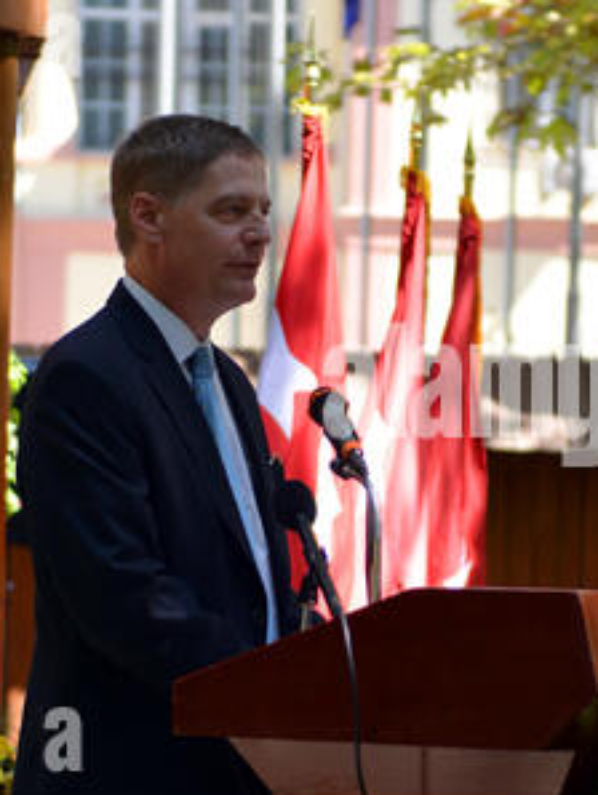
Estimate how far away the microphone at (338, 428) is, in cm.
567.4
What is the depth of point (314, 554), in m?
5.492
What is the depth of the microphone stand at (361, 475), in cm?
564.2
